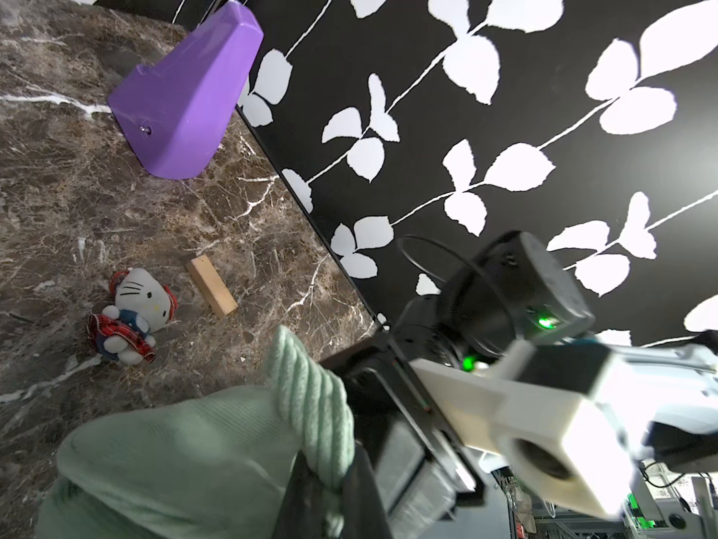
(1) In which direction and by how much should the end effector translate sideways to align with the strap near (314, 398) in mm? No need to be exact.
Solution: left by 5 millimetres
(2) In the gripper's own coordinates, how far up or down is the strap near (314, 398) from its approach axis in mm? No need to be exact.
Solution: up by 25 millimetres
